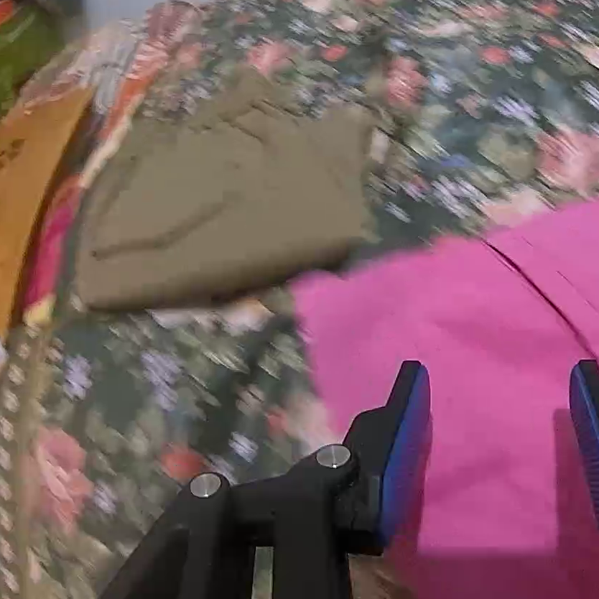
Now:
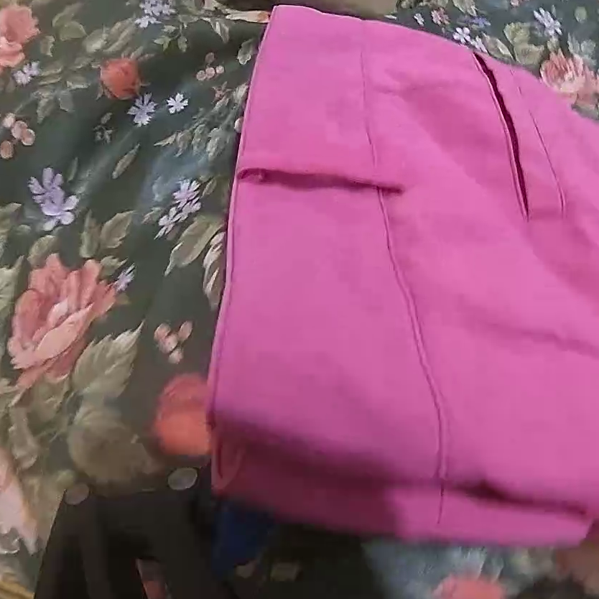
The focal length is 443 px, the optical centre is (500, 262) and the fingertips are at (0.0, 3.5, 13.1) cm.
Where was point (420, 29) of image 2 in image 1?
[411, 228]
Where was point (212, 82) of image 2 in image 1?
[261, 410]
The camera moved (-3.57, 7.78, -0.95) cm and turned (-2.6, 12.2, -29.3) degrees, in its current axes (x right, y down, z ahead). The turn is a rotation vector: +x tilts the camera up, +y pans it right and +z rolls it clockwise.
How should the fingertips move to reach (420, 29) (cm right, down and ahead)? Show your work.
In image 1: (411, 228)
Lens distortion: too large to triangulate
Depth by eye ~ 25.6 cm
Right of the camera ~ -5.2 cm
Down from the camera ~ -15.2 cm
Offset = (right, down, depth) - fingertips = (-5.2, -15.2, 25.6) - (0.0, 3.5, 13.1) = (-5.2, -18.7, 12.5) cm
Between the fingers? no
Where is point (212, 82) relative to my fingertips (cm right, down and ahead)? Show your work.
In image 1: (261, 410)
Lens distortion: too large to triangulate
Depth by eye ~ 17.2 cm
Right of the camera ~ -14.3 cm
Down from the camera ~ -8.9 cm
Offset = (right, down, depth) - fingertips = (-14.3, -8.9, 17.2) - (0.0, 3.5, 13.1) = (-14.3, -12.4, 4.1) cm
Between the fingers? no
